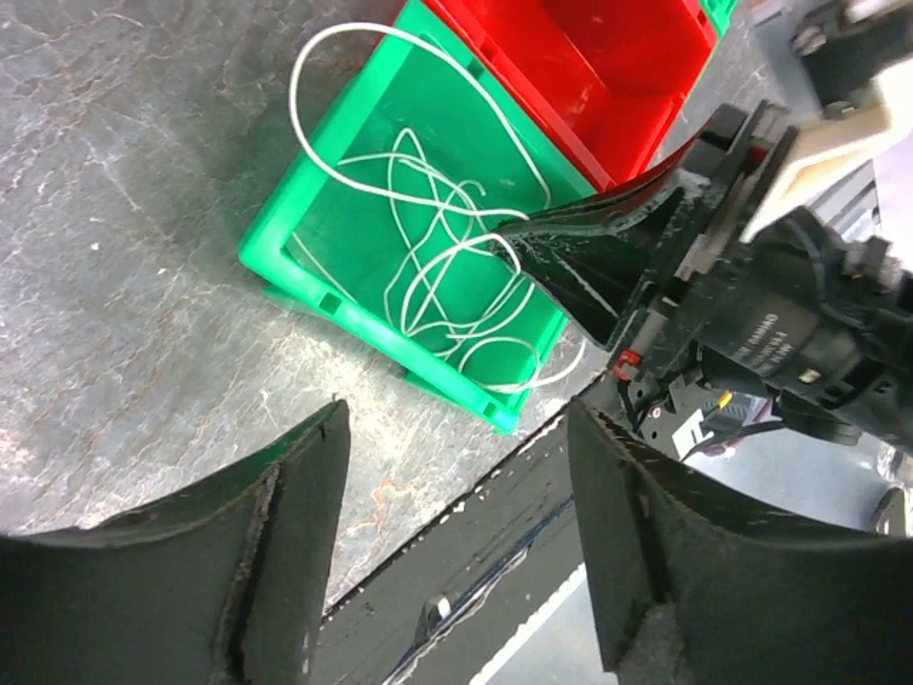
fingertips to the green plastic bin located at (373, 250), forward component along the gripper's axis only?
Approx. 14.2 cm
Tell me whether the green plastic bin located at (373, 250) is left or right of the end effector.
Left
